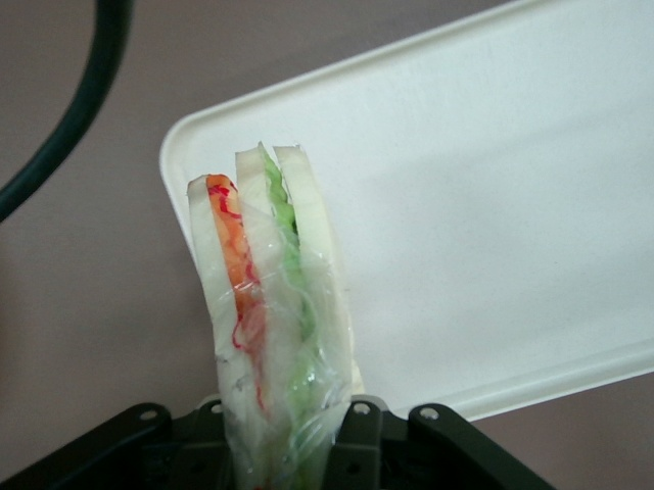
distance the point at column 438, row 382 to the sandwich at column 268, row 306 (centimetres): 21
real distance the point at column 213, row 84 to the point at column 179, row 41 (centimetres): 4
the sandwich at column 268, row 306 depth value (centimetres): 13
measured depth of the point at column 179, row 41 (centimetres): 27
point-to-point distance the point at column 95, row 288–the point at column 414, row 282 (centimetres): 24
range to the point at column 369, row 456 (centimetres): 9
